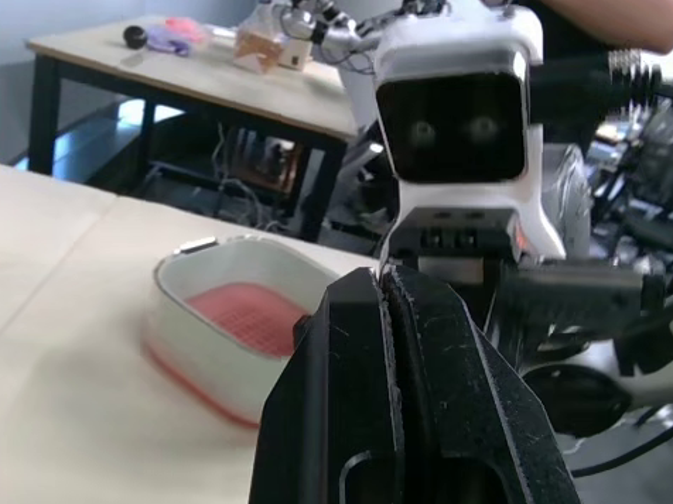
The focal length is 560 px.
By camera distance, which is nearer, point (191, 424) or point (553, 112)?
point (553, 112)

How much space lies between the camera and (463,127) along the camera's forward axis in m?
0.164

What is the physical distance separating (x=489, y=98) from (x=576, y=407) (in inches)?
8.54

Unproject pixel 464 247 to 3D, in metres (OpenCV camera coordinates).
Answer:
(0.036, -0.001, 0.158)

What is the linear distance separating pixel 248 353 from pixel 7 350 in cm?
18.3

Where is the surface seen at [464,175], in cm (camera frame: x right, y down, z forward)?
(3.9, -2.3, 17.1)

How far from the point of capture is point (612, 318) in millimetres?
162

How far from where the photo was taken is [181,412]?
39.2 centimetres

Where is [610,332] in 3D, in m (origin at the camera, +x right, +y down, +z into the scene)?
(0.082, 0.024, 0.167)

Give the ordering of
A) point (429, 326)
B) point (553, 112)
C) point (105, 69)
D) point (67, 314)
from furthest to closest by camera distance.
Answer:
point (105, 69) > point (67, 314) > point (553, 112) > point (429, 326)

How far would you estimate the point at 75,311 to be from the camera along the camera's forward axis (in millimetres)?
457

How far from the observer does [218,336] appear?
37.1 cm

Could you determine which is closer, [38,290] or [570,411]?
[570,411]

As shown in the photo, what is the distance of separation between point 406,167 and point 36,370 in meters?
0.338

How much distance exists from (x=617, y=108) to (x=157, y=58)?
1407 millimetres

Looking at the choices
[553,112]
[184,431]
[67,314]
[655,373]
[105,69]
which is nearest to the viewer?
[553,112]

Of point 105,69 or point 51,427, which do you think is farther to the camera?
point 105,69

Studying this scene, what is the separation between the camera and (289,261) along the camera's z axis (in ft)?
1.649

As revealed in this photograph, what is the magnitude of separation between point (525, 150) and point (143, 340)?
368 millimetres

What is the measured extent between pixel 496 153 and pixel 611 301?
54 mm

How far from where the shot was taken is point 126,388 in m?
0.399

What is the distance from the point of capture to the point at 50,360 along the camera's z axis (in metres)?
0.403

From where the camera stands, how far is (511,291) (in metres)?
0.160
